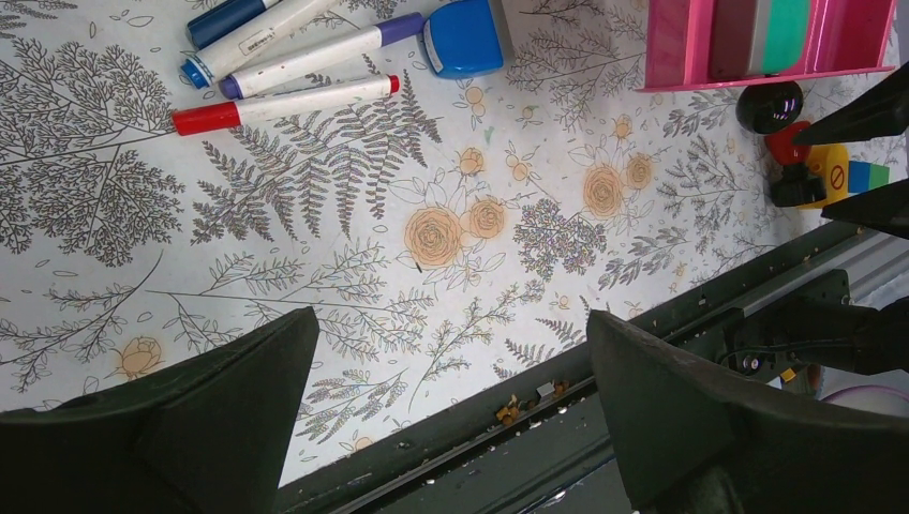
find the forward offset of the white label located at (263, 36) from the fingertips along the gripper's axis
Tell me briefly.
0.161 m along the approach axis.
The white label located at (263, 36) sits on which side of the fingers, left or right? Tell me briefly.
Left!
